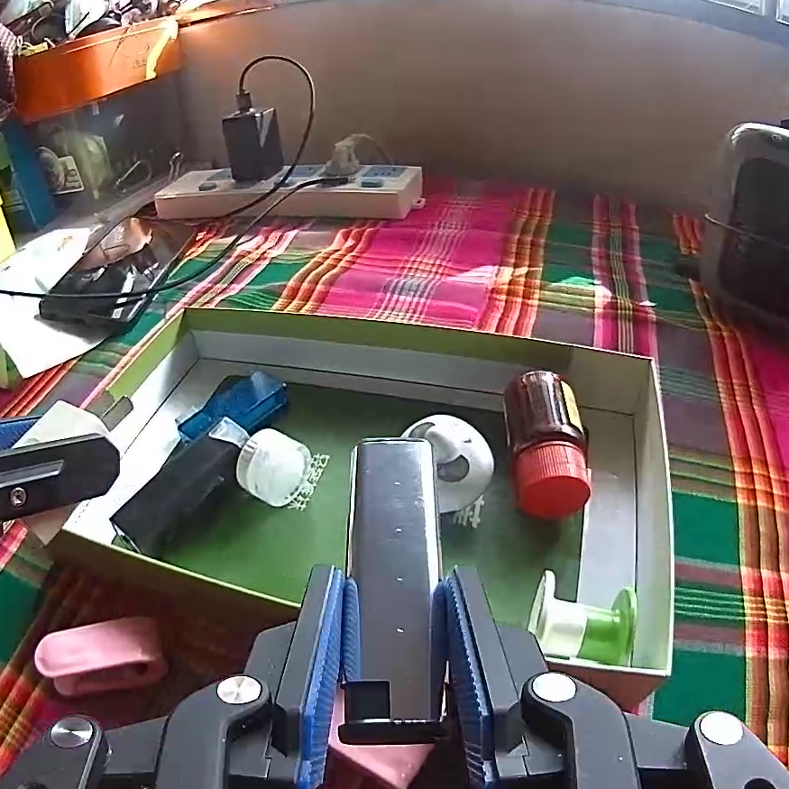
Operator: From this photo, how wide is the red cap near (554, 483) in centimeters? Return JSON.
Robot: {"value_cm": 2.7}
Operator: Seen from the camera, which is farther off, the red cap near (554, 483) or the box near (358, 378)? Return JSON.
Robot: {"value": "box"}
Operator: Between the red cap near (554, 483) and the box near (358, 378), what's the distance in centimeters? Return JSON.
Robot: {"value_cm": 12.2}
